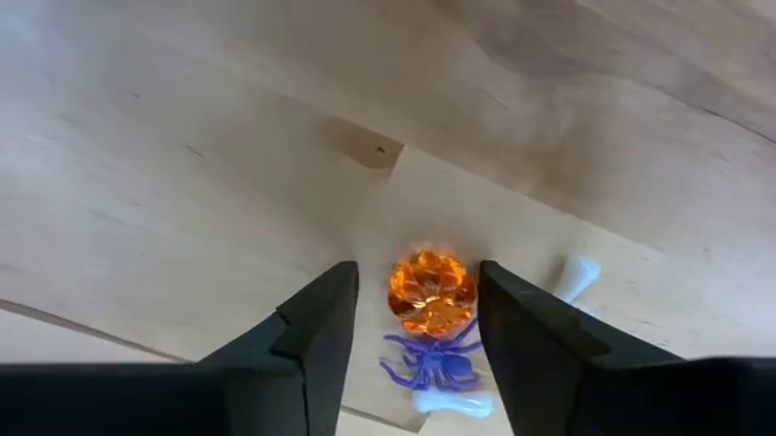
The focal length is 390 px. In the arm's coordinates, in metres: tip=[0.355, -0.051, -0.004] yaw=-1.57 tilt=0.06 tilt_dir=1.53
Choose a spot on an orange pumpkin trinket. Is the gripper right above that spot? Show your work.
Orange pumpkin trinket: pixel (431, 292)
Going straight down, the gripper lands at: (422, 281)
Gap right in the picture ≈ 0.003 m
Gap up in the picture ≈ -0.002 m
Picture right, in the arm's axes = (cos(yaw), sin(yaw)) = (cos(-1.57), sin(-1.57)) = (0.001, -1.000)
Picture up, in the arm's axes = (-sin(yaw), cos(yaw)) = (1.000, 0.001)
Move = gap right × picture right + gap up × picture up = 0.003 × (0.001, -1.000) + (-0.002) × (1.000, 0.001) = (-0.002, -0.003) m
Goal = tip + move = (0.355, -0.051) + (-0.002, -0.003) = (0.353, -0.054) m
Distance to move = √((-0.002)² + (-0.003)²) = 0.004 m
Lined up (within 0.02 m)? 0.004 < 0.02, so yes
